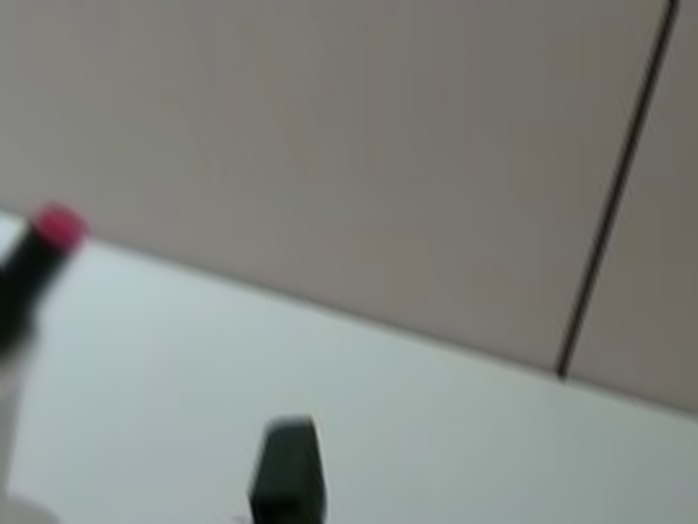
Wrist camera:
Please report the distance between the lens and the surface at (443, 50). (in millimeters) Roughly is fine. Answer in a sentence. The surface at (443, 50) has a depth from the camera of 420 millimeters.
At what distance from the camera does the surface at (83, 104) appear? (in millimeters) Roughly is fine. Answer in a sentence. Looking through the camera, the surface at (83, 104) is about 498 millimeters away.
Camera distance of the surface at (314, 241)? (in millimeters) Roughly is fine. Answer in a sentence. The depth of the surface at (314, 241) is 493 millimeters.
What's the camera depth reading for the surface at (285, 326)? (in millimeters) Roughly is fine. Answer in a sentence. The surface at (285, 326) appears at a camera distance of 498 millimeters.
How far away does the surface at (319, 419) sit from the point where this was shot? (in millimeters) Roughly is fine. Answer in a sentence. Relative to the camera, the surface at (319, 419) sits at a depth of 447 millimeters.
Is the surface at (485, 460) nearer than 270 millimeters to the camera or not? No
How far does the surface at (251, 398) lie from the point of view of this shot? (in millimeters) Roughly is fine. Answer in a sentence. The estimated depth of the surface at (251, 398) from the camera is 454 millimeters.
